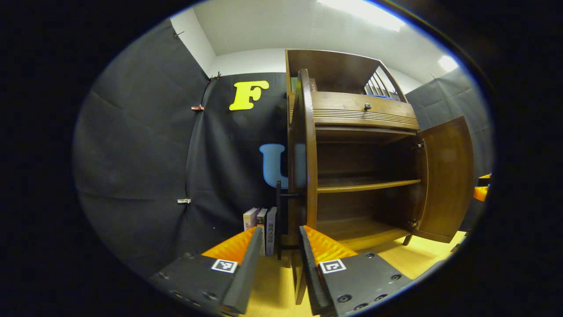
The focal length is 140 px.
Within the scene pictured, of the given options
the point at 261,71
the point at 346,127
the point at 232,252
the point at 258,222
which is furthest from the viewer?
the point at 261,71

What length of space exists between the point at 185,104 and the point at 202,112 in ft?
0.586

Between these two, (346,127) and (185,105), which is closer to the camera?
(346,127)

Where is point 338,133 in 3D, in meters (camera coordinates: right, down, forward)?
(0.224, -0.116, 0.494)

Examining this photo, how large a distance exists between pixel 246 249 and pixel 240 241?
0.057 ft

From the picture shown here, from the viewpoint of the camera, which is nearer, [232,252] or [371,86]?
[232,252]

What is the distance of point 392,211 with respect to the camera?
0.539 m

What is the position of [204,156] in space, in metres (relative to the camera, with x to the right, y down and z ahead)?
(-0.502, -0.028, 0.848)

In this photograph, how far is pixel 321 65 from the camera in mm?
674

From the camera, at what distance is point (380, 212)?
0.668m

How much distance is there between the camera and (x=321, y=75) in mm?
771

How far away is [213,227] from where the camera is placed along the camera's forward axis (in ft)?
2.507

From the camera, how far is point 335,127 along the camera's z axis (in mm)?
439

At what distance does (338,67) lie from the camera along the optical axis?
0.658 meters

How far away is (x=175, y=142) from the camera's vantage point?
0.660 meters

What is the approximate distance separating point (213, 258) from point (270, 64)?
5.004 ft

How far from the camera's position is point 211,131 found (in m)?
0.876

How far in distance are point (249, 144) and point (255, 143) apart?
43 mm

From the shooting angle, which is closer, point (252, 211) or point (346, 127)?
point (346, 127)

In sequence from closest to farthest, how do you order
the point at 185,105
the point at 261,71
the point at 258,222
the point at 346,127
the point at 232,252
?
the point at 232,252, the point at 346,127, the point at 258,222, the point at 185,105, the point at 261,71

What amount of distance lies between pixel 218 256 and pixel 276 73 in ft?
4.325

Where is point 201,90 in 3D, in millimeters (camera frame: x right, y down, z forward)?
(-625, -633, 872)

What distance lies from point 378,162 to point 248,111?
93.7 cm
